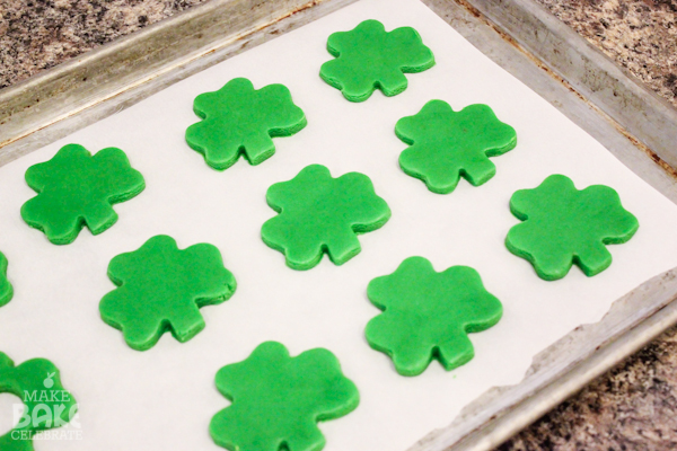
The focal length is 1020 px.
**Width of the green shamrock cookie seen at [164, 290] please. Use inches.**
2.7in.

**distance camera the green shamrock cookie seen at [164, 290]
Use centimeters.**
52.6cm.

